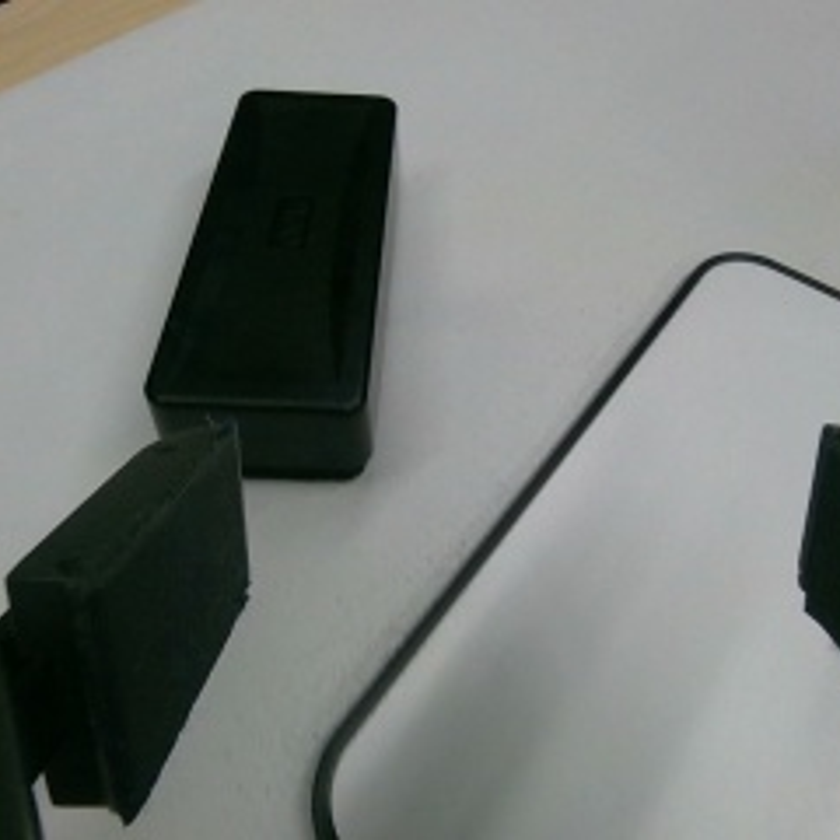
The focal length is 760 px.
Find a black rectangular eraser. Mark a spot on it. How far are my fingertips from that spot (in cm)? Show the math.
Where the fingertips would meet: at (523, 470), depth ≈ 11.4 cm
Black rectangular eraser: at (264, 355), depth ≈ 17.7 cm
Forward = object depth - fingertip depth = 17.7 - 11.4 = 6.3 cm
Right of the fingertips ≈ -5.5 cm
Down from the fingertips ≈ -2.3 cm
Total distance = sqrt(forward^2 + right^2 + down^2) = sqrt(6.3^2 + (-5.5)^2 + (-2.3)^2) = 8.7 cm
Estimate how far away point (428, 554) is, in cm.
18.1
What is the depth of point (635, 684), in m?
0.162
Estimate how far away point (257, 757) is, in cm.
15.2
